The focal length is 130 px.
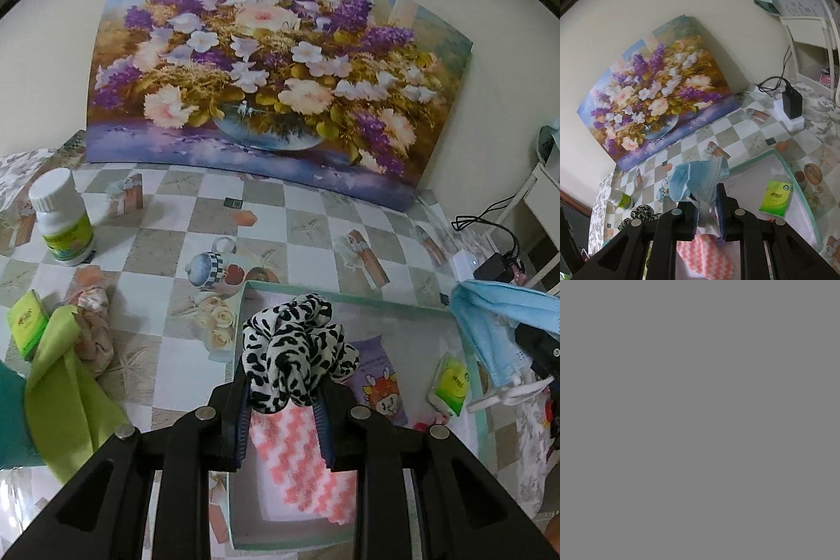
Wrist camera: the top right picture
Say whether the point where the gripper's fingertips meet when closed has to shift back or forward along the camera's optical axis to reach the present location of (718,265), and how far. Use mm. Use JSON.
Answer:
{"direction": "forward", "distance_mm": 30}

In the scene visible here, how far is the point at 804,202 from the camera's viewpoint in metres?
0.158

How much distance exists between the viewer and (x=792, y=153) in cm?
25.3

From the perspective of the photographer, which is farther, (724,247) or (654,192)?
(654,192)

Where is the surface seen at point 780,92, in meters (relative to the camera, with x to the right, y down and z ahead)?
(0.296, -0.187, 0.410)

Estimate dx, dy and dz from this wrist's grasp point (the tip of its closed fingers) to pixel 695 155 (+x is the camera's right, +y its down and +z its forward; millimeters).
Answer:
(-21, -2, 277)

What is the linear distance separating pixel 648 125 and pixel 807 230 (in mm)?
561

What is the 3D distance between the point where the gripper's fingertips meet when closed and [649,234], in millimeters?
77

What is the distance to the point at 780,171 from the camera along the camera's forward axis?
0.779 feet

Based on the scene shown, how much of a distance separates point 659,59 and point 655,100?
14.8 cm

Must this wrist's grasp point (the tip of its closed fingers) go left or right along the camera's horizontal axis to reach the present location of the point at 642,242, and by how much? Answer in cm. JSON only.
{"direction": "left", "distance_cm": 4.0}

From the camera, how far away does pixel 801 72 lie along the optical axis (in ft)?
1.385

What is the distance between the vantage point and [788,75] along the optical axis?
0.443 metres

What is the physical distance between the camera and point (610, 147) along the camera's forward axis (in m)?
0.511

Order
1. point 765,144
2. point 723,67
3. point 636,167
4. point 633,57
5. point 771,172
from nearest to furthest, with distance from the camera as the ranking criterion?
point 771,172 → point 765,144 → point 633,57 → point 723,67 → point 636,167

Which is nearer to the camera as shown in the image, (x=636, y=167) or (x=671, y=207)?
(x=671, y=207)

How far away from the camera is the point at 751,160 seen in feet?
0.883

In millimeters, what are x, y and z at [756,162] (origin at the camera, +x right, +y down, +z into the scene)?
(125, 48, 271)

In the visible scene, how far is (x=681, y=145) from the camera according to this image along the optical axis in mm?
472

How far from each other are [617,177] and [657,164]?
298 millimetres

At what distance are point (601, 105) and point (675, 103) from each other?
31.8cm

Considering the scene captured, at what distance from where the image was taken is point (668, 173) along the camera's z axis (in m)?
0.413

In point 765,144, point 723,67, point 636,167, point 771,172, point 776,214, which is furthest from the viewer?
point 636,167

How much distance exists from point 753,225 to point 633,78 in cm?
49.9

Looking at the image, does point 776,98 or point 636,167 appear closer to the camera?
point 776,98

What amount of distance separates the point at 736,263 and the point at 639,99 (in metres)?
0.542

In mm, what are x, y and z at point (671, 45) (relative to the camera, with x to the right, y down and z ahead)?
(-94, -309, 346)
